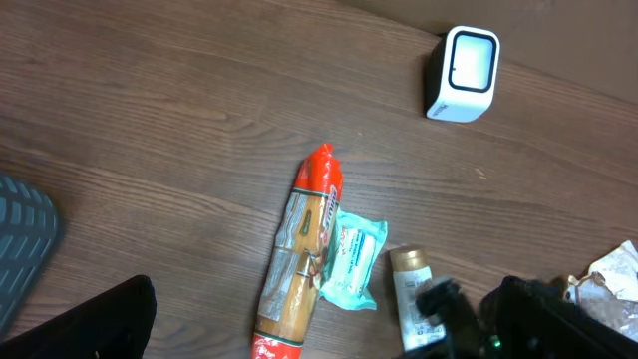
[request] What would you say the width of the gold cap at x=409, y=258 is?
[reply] 4.7 centimetres
